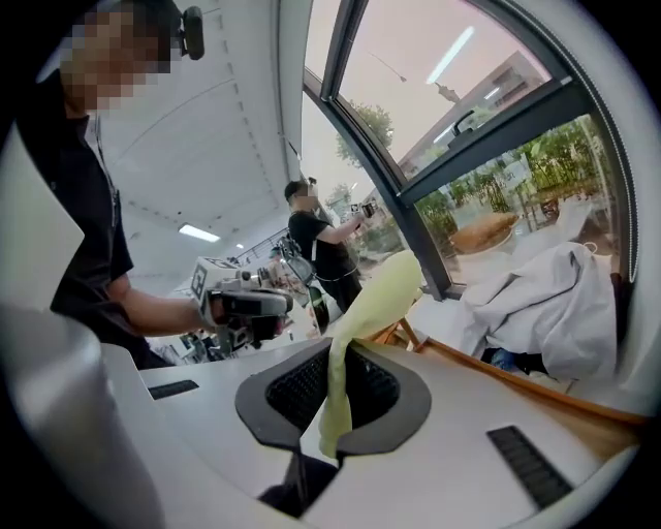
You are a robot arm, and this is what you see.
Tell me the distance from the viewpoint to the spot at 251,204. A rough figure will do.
297 cm
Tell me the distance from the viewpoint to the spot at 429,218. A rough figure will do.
81 cm
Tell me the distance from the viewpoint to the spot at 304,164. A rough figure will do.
158 cm
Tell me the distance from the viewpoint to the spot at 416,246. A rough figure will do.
83 cm
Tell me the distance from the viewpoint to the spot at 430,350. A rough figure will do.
33 cm
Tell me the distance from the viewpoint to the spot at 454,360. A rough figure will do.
26 cm
